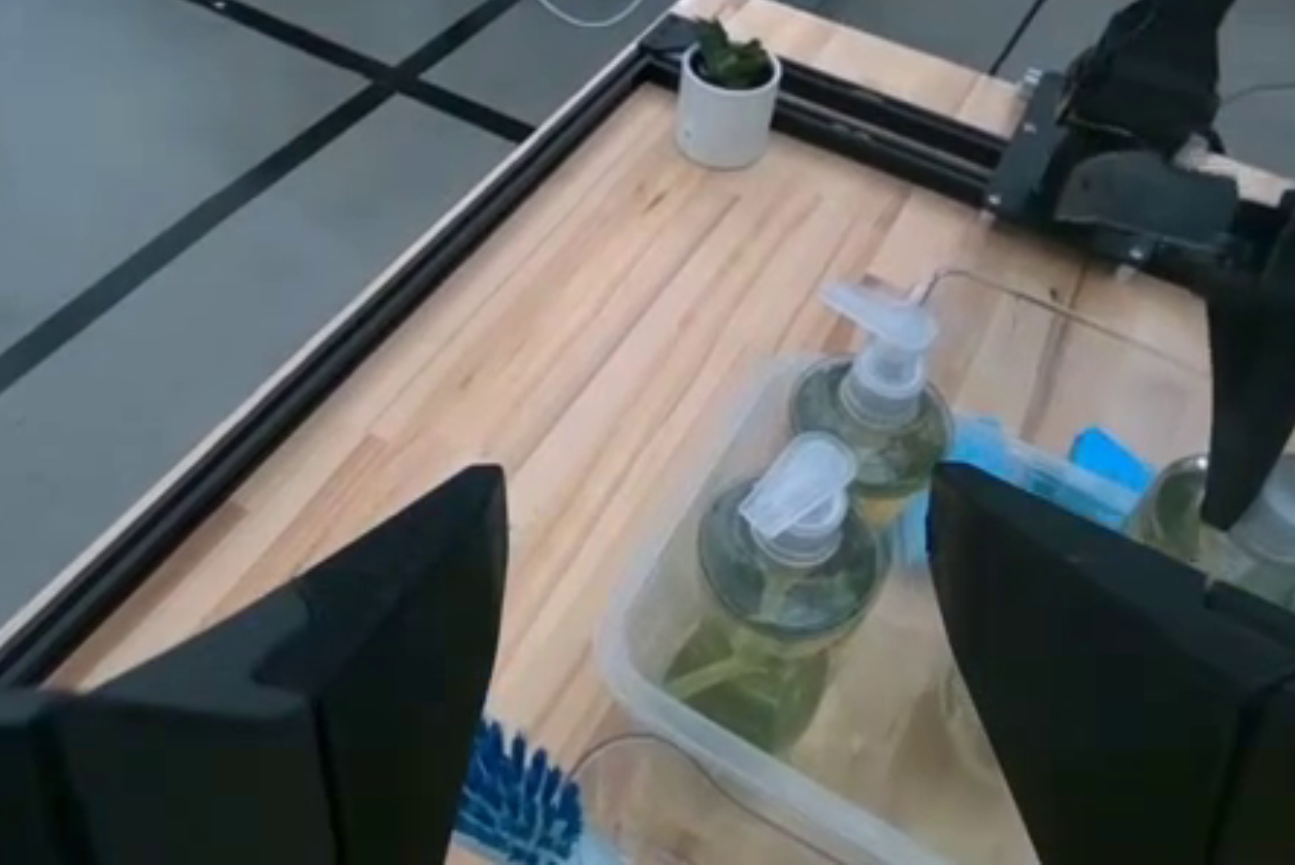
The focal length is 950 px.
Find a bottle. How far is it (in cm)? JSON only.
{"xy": [790, 554], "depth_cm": 30.0}
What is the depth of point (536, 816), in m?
0.304
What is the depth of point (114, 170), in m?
1.968
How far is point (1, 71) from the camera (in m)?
2.158
